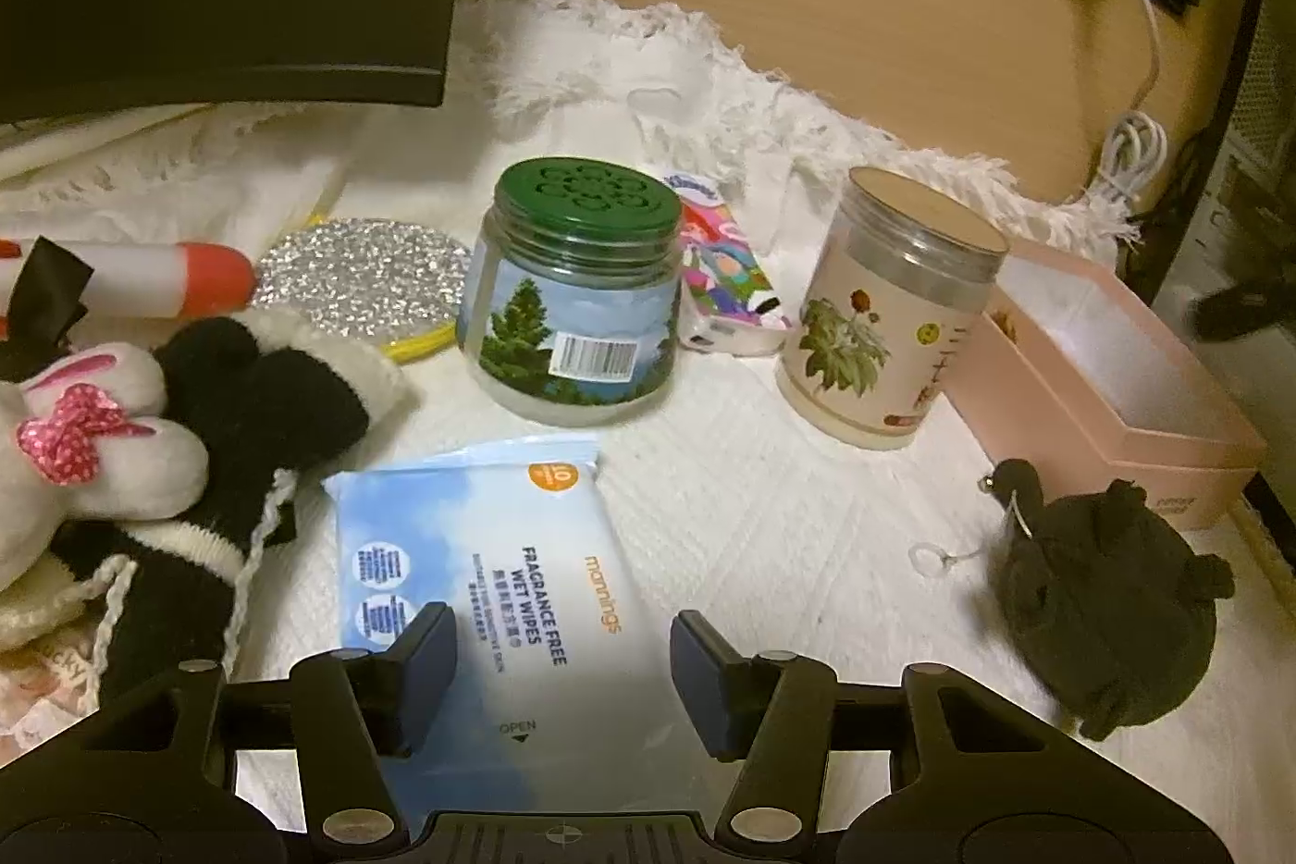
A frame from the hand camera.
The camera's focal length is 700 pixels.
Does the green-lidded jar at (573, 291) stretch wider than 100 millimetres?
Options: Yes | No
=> No
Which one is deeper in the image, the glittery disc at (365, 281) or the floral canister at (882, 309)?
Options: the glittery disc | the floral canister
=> the glittery disc
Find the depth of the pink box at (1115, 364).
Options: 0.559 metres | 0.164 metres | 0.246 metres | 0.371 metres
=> 0.371 metres
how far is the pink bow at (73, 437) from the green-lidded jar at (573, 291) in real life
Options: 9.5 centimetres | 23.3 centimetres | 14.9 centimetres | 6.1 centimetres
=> 14.9 centimetres
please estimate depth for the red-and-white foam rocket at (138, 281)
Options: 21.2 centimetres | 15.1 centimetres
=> 21.2 centimetres
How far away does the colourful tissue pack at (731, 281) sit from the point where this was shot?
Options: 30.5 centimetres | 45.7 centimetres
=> 30.5 centimetres
